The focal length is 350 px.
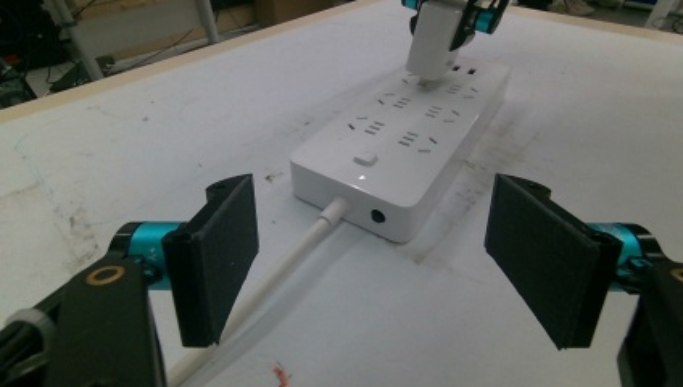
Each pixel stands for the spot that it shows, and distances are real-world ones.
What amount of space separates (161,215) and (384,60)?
0.970ft

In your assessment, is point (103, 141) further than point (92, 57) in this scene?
No

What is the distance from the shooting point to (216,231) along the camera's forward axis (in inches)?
3.15

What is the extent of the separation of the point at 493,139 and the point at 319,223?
17.1 centimetres

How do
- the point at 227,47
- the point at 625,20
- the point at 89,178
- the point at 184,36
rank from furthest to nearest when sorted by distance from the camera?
the point at 625,20 → the point at 184,36 → the point at 227,47 → the point at 89,178

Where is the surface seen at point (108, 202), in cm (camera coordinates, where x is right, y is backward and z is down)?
(-15.9, -23.6, 0.6)

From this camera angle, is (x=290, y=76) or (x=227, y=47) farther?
(x=227, y=47)

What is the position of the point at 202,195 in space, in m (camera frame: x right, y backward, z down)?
(-0.096, -0.239, 0.002)

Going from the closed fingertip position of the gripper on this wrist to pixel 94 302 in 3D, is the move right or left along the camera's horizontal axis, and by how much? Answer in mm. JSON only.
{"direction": "left", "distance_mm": 51}

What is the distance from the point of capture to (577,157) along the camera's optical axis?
10.25 inches

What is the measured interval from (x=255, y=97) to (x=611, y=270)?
1.074ft

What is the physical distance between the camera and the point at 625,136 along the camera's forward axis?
11.05 inches

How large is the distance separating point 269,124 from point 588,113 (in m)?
0.28

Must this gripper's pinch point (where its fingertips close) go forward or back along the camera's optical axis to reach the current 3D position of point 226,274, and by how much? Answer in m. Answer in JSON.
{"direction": "back", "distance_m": 0.029}

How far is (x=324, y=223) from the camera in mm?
194

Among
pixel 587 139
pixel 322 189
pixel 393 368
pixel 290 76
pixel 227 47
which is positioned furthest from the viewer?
pixel 227 47

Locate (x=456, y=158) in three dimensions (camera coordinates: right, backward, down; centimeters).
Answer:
(7.6, -23.2, -2.3)

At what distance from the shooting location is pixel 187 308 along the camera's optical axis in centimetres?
7.5

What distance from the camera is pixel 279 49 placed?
1.447 feet

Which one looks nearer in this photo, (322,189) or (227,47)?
(322,189)

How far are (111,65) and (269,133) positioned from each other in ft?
7.92

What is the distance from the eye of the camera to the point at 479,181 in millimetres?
242

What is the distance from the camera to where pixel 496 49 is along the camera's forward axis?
42.4 cm

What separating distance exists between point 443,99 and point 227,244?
0.23m

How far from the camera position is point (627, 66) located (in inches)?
14.95

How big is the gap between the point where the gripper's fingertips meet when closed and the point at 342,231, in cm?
10.0

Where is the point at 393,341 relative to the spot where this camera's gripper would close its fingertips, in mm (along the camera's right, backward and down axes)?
(14, -48, 61)
